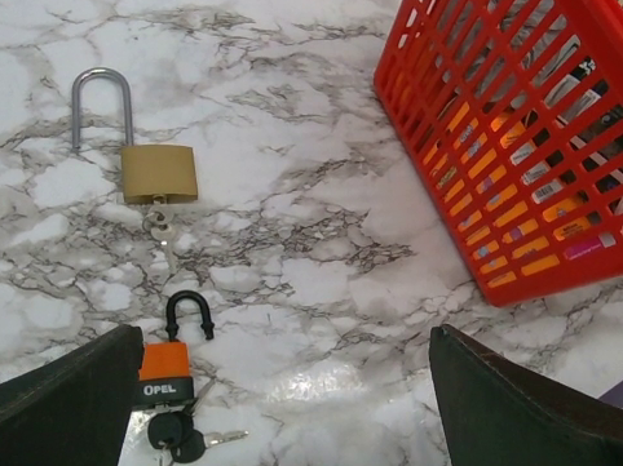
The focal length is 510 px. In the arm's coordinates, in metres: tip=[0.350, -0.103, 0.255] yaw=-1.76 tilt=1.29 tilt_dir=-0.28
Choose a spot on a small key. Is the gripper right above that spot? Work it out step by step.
Small key: at (191, 451)
Going straight down, the gripper lands at: (200, 424)
Error right in the image ≈ -0.005 m
Error up in the image ≈ -0.018 m
Image right, in the arm's axes = (cos(yaw), sin(yaw)) = (cos(-1.76), sin(-1.76)) = (-0.188, -0.982)
Image up, in the arm's axes = (-sin(yaw), cos(yaw)) = (0.982, -0.188)
Move = error right × image right + error up × image up = -0.005 × (-0.188, -0.982) + (-0.018) × (0.982, -0.188) = (-0.017, 0.008) m
New position = tip + move = (0.350, -0.103) + (-0.017, 0.008) = (0.333, -0.095) m
Length of the move = √((-0.017)² + 0.008²) = 0.019 m
Lined up (within 0.02 m)? 0.019 < 0.02, so yes
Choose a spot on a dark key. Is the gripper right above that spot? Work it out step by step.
Dark key: at (168, 429)
Going straight down, the gripper lands at: (200, 424)
Error right in the image ≈ -0.022 m
Error up in the image ≈ -0.005 m
Image right, in the arm's axes = (cos(yaw), sin(yaw)) = (cos(-1.76), sin(-1.76)) = (-0.188, -0.982)
Image up, in the arm's axes = (-sin(yaw), cos(yaw)) = (0.982, -0.188)
Move = error right × image right + error up × image up = -0.022 × (-0.188, -0.982) + (-0.005) × (0.982, -0.188) = (-0.001, 0.023) m
New position = tip + move = (0.350, -0.103) + (-0.001, 0.023) = (0.349, -0.080) m
Length of the move = √((-0.001)² + 0.023²) = 0.023 m
Lined up (within 0.02 m)? 0.023 ≥ 0.02, so no
